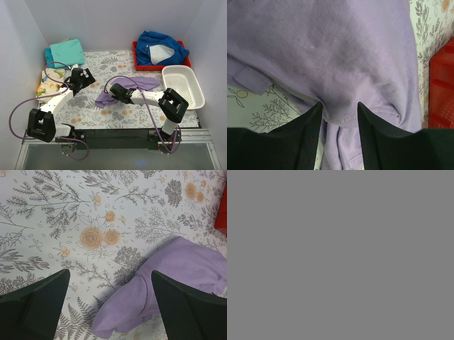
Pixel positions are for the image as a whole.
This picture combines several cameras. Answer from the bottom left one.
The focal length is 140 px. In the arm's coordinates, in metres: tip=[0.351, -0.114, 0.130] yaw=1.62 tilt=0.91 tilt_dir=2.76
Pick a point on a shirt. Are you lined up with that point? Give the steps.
Shirt: at (141, 292)
Going straight down, the gripper lands at: (80, 261)
Error right in the image ≈ 0.097 m
Error up in the image ≈ -0.056 m
Image right, in the arm's axes = (cos(yaw), sin(yaw)) = (cos(1.62), sin(1.62)) = (-0.049, 0.999)
Image up, in the arm's axes = (-sin(yaw), cos(yaw)) = (-0.999, -0.049)
Move = error right * image right + error up * image up = 0.097 * (-0.049, 0.999) + (-0.056) * (-0.999, -0.049) = (0.051, 0.100) m
Target = tip + move = (0.351, -0.114) + (0.051, 0.100) = (0.402, -0.014) m
Distance to move = sqrt(0.051^2 + 0.100^2) = 0.112 m
Lined up (within 0.02 m)? 0.112 >= 0.02, so no
